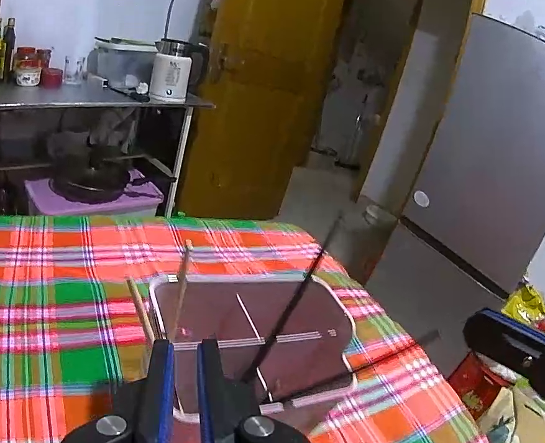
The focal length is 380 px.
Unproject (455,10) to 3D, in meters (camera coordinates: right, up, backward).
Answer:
(1.502, 1.617, -2.394)

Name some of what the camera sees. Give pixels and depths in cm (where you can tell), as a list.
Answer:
- grey fridge [504, 153]: 103.4 cm
- clear divided bin [342, 314]
- yellow door [275, 34]: 169.3 cm

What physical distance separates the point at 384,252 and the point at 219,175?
0.91 m

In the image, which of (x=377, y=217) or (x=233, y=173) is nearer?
(x=233, y=173)

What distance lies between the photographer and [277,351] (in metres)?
0.27

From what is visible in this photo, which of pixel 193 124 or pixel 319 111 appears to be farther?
pixel 319 111

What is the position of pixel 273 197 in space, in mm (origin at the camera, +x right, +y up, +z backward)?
(9, 146, -2362)

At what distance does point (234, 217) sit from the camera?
214.7 cm

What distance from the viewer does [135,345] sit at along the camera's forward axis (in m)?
0.34

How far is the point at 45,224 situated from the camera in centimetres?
49.3

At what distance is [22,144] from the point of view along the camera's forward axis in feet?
4.20

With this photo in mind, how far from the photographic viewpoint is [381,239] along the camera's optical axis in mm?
2792

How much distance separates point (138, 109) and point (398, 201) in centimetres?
222.8

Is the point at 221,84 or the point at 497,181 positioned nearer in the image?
the point at 497,181

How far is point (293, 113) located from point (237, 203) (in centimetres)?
59.8

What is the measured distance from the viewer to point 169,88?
1337 mm

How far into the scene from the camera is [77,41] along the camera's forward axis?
4.431ft

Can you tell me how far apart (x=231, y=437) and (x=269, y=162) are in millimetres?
2100
